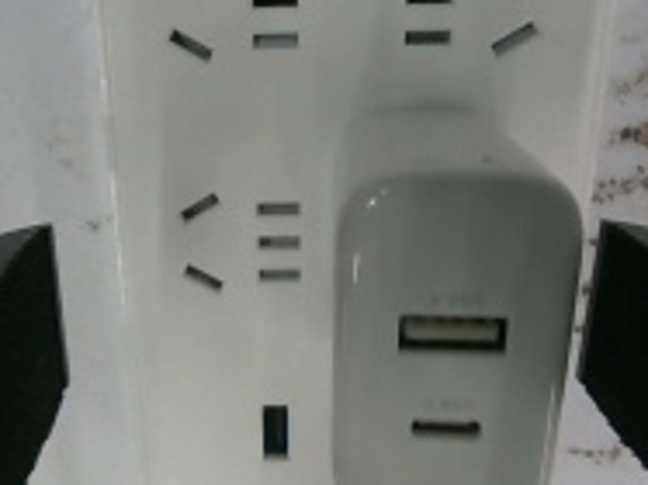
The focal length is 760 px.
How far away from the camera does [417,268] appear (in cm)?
11.3

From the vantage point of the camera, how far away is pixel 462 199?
0.361ft

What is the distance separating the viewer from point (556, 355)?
100 mm

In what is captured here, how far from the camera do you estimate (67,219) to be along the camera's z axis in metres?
0.165

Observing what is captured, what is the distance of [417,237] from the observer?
0.112 meters

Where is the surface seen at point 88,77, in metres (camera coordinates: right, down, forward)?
(-0.050, -0.034, 0.155)

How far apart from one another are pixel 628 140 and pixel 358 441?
90mm

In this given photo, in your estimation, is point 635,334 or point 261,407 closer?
point 635,334

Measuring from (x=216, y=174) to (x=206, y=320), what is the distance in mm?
29

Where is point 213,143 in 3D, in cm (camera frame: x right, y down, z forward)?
(-2.0, -1.7, 13.2)

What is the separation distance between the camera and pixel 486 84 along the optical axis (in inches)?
5.17

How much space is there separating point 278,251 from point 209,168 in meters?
0.020

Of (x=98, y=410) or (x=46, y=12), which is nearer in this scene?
(x=46, y=12)

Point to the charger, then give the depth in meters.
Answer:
[452, 362], 0.117 meters

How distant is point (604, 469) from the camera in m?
0.192

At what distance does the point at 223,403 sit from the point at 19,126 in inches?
2.90

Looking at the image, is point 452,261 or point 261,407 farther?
point 261,407

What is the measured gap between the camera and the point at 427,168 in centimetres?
11.0

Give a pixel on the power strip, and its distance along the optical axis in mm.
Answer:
(247,122), 131 mm
